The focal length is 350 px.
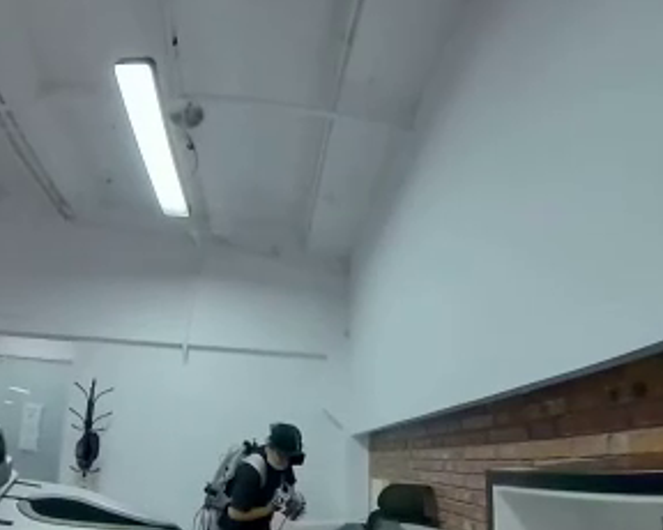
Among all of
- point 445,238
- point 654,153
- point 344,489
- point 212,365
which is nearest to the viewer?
point 654,153

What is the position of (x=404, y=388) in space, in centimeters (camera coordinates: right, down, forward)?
(35.3, 59.4, 159.4)

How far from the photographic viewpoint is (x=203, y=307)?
121.44 inches

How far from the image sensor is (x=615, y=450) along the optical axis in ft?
1.794

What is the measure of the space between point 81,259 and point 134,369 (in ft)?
4.274

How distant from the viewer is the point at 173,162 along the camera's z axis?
212.0cm

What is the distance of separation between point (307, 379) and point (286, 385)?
19.0 cm

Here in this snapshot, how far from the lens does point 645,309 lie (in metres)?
0.465

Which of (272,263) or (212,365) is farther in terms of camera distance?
(272,263)

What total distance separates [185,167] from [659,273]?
2.901 m

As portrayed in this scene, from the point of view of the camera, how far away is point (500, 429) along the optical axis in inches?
39.12

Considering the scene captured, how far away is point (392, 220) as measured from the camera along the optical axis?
215.3 centimetres

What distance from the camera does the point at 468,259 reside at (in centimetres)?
116.1

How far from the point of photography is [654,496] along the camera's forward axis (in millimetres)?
171

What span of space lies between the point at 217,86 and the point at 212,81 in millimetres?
40

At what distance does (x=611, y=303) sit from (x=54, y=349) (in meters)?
5.570

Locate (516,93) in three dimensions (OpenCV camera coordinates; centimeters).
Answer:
(54.2, -55.0, 97.6)

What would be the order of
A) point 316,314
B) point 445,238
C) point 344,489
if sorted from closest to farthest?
point 445,238 → point 344,489 → point 316,314

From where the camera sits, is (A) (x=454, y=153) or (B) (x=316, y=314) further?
(B) (x=316, y=314)

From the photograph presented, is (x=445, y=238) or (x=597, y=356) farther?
(x=445, y=238)

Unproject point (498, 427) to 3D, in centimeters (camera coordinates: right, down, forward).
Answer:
(56.9, 53.3, 100.4)

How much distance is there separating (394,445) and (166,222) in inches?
116.06

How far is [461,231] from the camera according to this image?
1.240 metres
